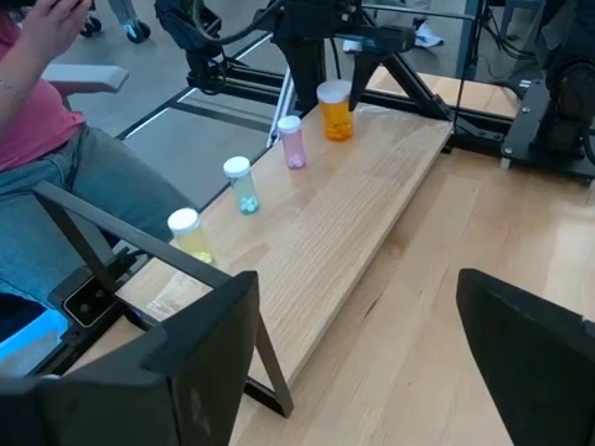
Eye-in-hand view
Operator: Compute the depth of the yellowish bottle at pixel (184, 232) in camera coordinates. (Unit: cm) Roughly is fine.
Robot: 37 centimetres, roughly.
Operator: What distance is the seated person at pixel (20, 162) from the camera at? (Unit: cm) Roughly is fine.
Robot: 66 centimetres or so.
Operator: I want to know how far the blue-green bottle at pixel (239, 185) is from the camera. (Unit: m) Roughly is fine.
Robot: That's 0.42 metres.
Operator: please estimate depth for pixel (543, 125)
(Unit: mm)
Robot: Roughly 472 millimetres.
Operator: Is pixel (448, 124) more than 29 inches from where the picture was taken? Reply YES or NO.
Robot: NO.
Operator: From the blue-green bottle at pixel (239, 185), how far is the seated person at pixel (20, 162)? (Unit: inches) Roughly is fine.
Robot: roughly 18 inches
